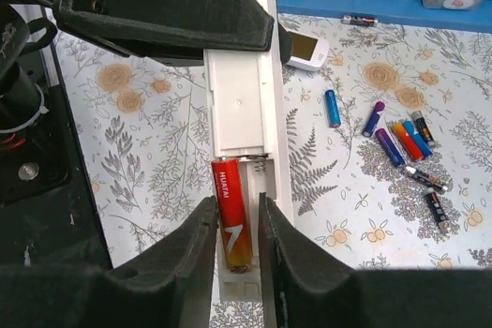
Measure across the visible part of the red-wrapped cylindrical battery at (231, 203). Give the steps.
Real size ≈ 4.1 cm
Endpoints: (225, 160), (240, 266)
Size in the image = sqrt((240 - 225)^2 + (266 - 160)^2) = 107 px
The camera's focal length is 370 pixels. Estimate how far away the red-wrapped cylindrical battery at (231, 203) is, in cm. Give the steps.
Distance from the camera = focal length * real size / size in the image = 370 * 4.1 / 107 = 14.2 cm
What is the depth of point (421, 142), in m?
0.367
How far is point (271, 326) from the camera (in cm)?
11.0
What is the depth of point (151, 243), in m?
0.331
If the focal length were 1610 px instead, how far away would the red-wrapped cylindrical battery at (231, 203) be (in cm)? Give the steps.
Distance from the camera = focal length * real size / size in the image = 1610 * 4.1 / 107 = 61.7 cm
